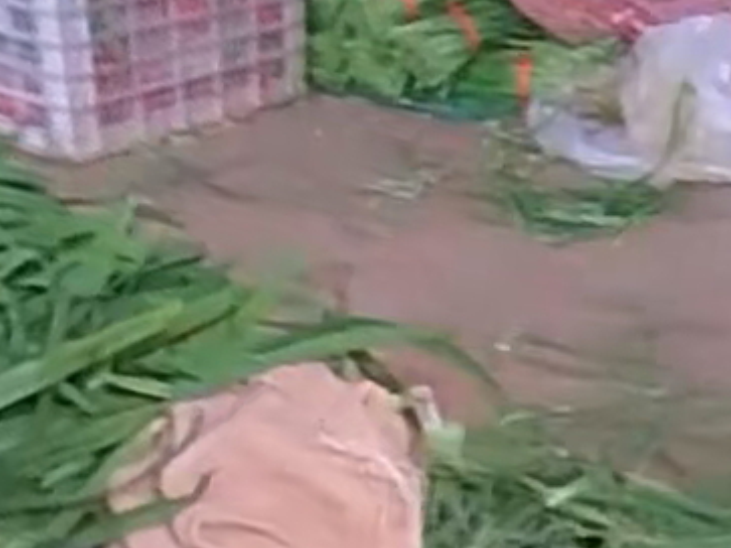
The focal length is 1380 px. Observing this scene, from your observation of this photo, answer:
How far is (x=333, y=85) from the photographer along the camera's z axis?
2265 millimetres

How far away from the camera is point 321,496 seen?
49.7 cm

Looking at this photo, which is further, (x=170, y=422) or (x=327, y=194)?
(x=327, y=194)

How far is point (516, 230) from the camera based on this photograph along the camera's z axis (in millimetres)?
1708

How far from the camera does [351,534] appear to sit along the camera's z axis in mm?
497

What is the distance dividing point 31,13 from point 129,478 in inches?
61.26

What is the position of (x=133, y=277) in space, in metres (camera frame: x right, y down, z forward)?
(-0.090, 0.001, 0.575)

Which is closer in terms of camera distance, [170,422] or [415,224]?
[170,422]

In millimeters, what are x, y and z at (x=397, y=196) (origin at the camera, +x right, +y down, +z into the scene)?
(46, -103, 1854)

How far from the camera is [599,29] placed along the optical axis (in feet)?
6.984

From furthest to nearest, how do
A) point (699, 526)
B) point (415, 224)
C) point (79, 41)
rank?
point (79, 41), point (415, 224), point (699, 526)

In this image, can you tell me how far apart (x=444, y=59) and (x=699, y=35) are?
47.0cm

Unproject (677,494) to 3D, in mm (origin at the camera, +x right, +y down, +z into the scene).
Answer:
(257, 183, 1117)

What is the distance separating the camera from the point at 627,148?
1885 millimetres

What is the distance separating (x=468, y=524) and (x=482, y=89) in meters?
1.162

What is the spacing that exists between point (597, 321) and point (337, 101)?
87.5 cm

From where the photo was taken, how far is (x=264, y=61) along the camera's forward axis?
7.068 ft

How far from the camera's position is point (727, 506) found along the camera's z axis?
3.599ft

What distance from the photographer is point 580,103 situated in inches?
76.92

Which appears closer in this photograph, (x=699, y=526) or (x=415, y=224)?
(x=699, y=526)

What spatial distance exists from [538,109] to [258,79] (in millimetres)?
447

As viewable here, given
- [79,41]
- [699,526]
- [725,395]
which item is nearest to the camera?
[699,526]

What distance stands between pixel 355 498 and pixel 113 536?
8.2 centimetres
